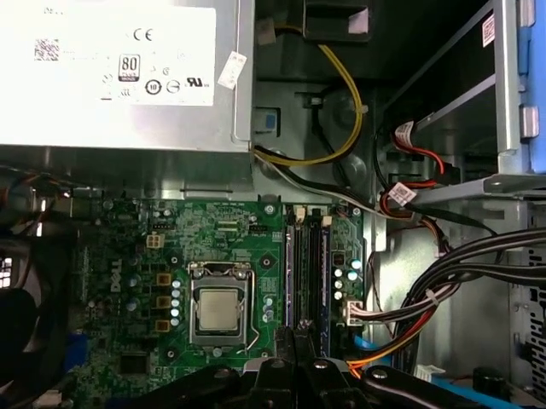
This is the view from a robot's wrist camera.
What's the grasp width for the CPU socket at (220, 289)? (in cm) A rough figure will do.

about 4 cm

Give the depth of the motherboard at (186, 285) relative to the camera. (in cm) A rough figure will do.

about 27 cm

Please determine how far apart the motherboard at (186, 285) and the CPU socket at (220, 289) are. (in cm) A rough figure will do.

about 3 cm

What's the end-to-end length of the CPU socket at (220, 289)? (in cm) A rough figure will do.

about 7 cm

